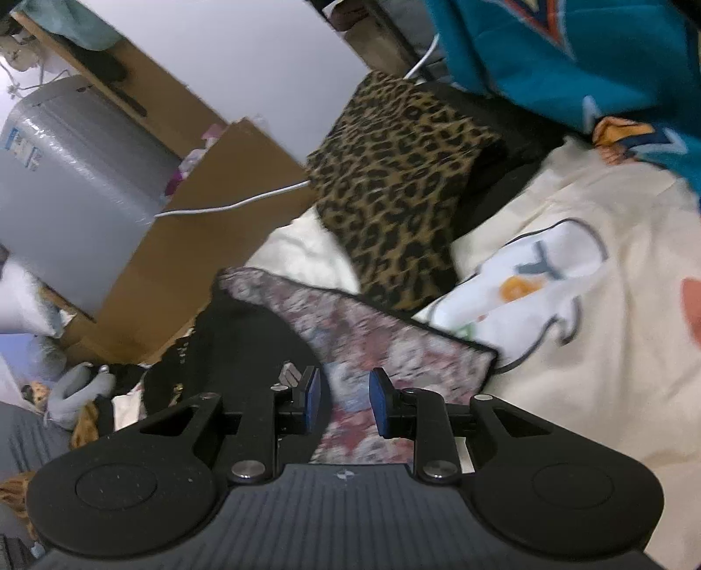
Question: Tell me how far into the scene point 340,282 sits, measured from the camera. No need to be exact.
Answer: I'd estimate 350 mm.

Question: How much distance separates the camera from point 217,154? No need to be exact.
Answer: Roughly 475 mm from the viewpoint.

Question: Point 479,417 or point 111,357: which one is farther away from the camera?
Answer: Point 111,357.

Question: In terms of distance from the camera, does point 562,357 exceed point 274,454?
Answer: yes

